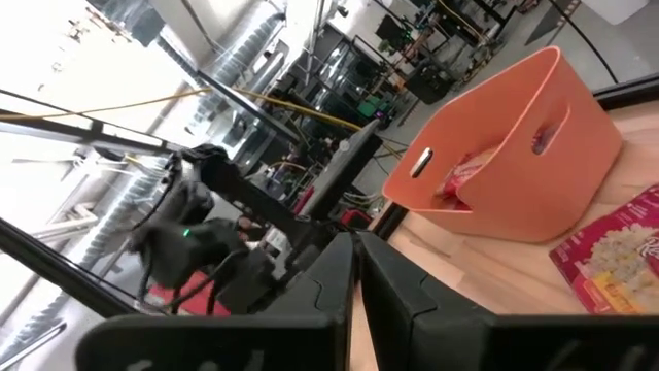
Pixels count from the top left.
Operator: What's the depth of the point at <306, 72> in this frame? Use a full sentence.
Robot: Along the camera's viewing axis, the point at <306, 72> is 469 cm out.
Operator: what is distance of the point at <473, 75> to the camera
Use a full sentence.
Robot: The range from the camera to the point at <473, 75> is 370 cm.
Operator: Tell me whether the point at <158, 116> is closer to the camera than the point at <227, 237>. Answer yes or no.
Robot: no
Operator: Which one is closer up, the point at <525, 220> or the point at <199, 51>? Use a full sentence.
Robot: Between the point at <199, 51> and the point at <525, 220>, the nearer to the camera turns out to be the point at <525, 220>.
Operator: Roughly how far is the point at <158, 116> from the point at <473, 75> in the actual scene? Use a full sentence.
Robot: The actual distance between the point at <158, 116> and the point at <473, 75> is close to 362 cm.
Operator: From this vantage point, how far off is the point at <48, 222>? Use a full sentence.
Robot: Along the camera's viewing axis, the point at <48, 222> is 341 cm out.
